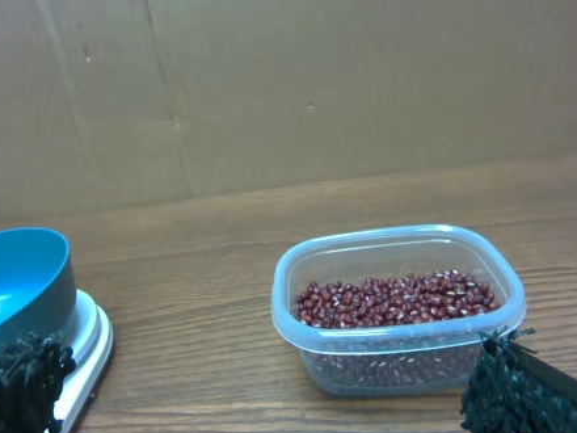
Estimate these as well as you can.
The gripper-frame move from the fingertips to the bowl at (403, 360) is 8.0 cm to the right, 12.4 cm down and 12.5 cm forward.
